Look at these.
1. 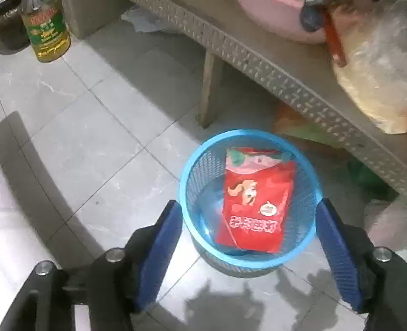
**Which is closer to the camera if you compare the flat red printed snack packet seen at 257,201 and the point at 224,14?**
the point at 224,14

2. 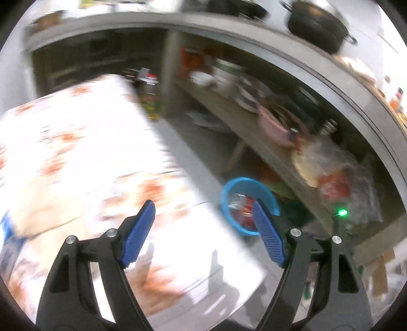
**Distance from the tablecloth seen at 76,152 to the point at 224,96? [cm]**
73.5 cm

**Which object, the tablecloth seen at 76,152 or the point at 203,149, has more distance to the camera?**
the point at 203,149

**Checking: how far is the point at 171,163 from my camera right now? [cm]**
27.6 cm

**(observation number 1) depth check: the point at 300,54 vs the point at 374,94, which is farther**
the point at 300,54

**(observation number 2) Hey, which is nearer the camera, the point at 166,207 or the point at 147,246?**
the point at 147,246

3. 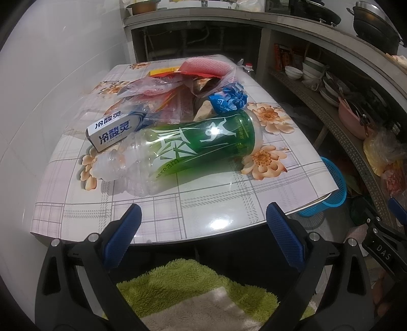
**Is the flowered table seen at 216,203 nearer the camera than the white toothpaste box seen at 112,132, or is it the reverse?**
the flowered table

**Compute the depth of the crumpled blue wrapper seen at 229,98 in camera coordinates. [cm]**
21.1 cm

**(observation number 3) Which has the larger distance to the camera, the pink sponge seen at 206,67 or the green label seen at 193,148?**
the pink sponge

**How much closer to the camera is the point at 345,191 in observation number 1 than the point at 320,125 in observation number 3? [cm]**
31.3 cm

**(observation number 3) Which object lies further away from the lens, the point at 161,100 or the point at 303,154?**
the point at 303,154

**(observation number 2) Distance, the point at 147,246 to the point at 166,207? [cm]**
6.4 cm

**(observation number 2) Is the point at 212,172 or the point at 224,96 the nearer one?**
the point at 224,96

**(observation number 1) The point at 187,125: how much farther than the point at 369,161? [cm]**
39.4 cm

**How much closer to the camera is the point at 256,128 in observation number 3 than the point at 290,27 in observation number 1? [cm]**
15.8 cm

